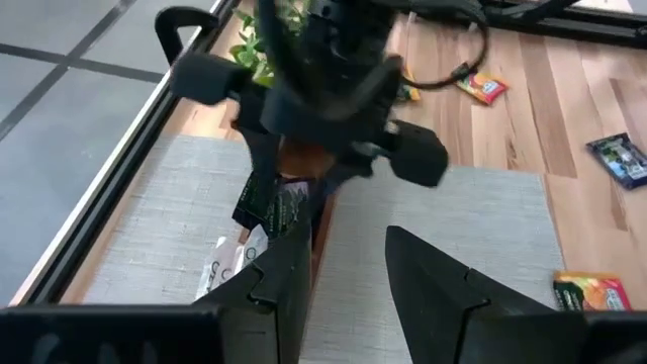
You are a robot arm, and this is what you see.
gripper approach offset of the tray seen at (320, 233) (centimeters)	21.7
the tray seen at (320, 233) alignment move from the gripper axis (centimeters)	left 1.6 / down 11.3
